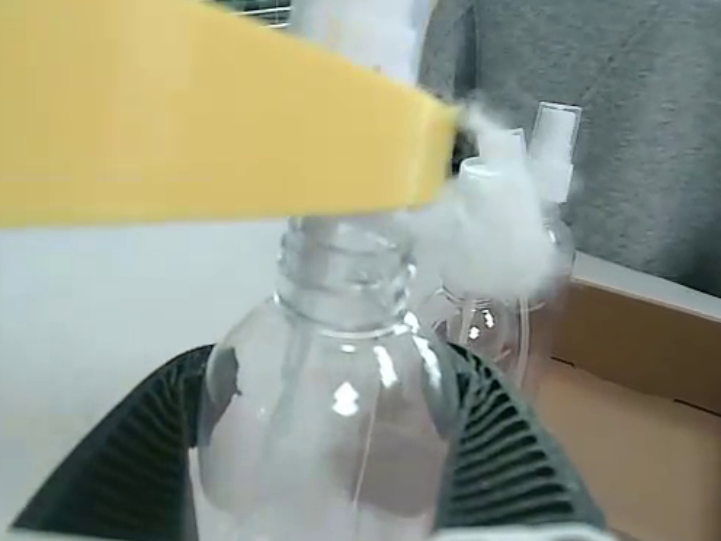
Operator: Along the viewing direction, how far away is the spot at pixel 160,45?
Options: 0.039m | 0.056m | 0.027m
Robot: 0.056m
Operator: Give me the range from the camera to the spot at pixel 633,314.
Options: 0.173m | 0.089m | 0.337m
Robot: 0.337m
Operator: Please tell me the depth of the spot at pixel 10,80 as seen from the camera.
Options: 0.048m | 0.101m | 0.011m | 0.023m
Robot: 0.048m
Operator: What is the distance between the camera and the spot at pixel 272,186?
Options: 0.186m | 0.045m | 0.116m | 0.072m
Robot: 0.072m
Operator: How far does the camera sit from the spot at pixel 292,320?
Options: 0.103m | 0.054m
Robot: 0.103m
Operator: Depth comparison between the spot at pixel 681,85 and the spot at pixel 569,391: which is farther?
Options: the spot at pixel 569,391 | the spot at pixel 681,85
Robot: the spot at pixel 681,85
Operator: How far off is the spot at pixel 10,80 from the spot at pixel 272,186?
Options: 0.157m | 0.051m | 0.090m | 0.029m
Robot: 0.029m
